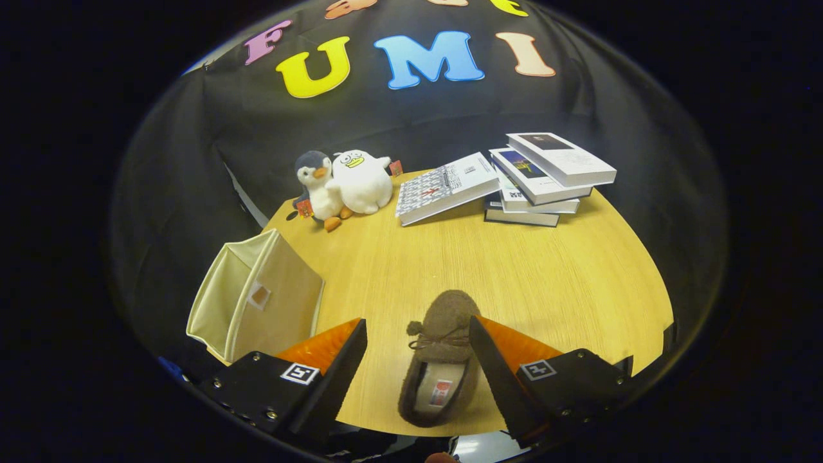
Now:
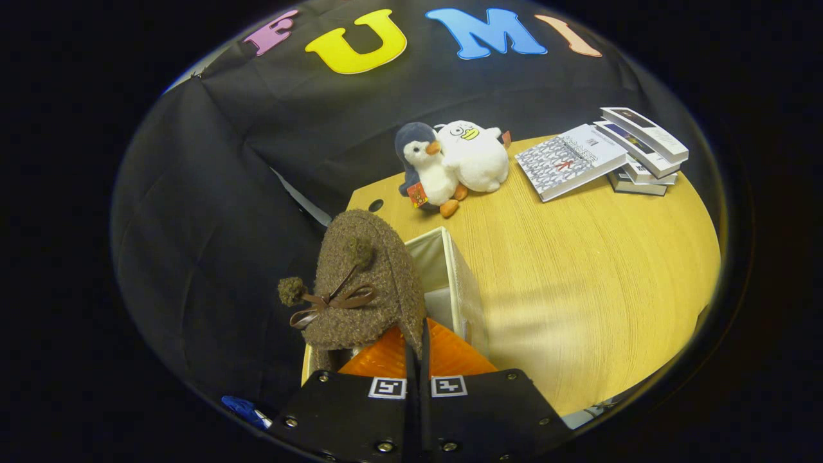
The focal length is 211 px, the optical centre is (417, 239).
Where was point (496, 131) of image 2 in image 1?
[386, 160]
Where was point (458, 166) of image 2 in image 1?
[338, 189]
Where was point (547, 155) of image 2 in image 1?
[423, 183]
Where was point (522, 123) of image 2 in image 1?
[438, 153]
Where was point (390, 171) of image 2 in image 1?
hidden
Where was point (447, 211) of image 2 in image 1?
[328, 226]
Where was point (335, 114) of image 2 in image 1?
[283, 132]
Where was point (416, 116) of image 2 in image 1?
[343, 142]
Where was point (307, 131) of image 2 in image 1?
[261, 143]
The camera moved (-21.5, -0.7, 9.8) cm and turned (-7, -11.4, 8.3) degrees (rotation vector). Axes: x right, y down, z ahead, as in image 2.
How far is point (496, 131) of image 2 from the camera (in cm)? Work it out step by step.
In image 1: (386, 160)
Lens distortion: too large to triangulate
Depth ≈ 43.7 cm
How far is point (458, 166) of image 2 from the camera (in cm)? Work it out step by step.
In image 1: (338, 189)
Lens distortion: too large to triangulate
Depth ≈ 42.2 cm
